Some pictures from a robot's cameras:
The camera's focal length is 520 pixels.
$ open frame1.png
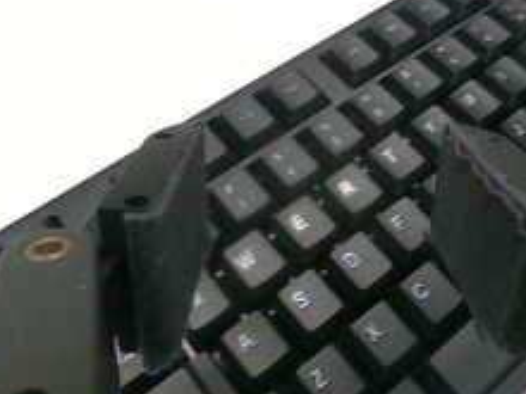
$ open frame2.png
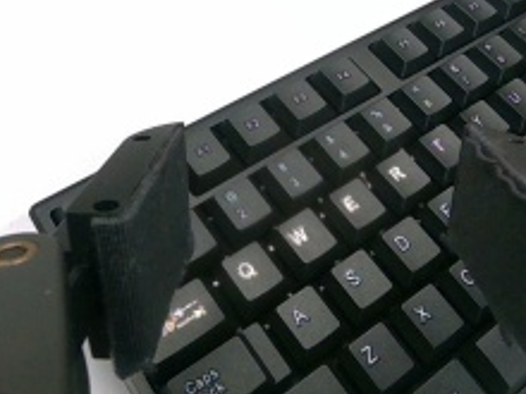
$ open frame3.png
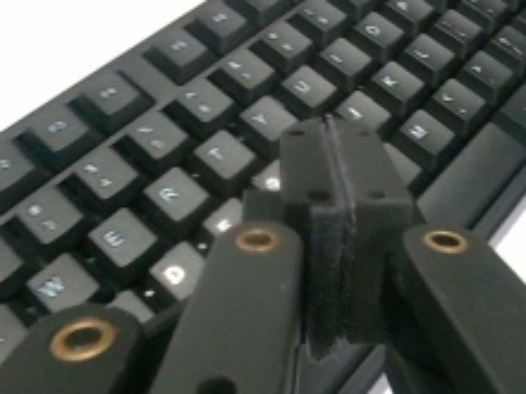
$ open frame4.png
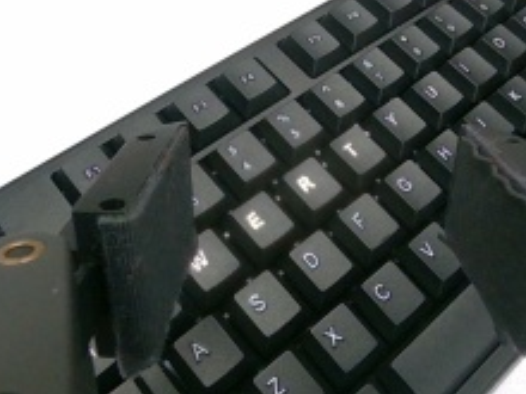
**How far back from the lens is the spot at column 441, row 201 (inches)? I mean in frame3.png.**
6.0

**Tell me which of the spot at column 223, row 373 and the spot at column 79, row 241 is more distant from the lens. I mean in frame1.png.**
spot at column 223, row 373

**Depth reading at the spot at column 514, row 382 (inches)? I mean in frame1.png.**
5.3

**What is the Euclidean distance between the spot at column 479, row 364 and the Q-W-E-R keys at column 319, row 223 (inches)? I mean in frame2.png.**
2.3

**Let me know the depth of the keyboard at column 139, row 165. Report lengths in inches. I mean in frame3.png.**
6.1

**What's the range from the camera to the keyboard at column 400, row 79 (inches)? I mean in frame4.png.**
6.8

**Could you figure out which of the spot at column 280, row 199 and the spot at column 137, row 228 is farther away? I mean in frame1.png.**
spot at column 280, row 199

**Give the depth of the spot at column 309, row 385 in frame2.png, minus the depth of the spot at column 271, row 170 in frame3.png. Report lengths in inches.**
-0.9

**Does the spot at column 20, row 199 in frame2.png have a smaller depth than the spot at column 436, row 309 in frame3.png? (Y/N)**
N.

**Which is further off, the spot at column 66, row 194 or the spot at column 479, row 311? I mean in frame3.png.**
spot at column 66, row 194

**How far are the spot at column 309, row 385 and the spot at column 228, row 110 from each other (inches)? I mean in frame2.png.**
3.5

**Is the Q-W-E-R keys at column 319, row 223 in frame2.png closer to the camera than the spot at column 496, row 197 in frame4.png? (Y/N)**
N.

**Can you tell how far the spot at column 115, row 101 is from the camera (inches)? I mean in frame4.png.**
7.3

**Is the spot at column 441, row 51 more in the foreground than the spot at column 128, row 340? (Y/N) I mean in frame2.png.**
N.

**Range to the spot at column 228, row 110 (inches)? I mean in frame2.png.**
6.7

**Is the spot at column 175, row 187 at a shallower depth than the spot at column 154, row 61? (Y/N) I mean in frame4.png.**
Y.

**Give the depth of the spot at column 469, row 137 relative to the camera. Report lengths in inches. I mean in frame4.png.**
4.0

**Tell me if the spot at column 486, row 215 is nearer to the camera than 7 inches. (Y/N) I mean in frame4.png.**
Y.

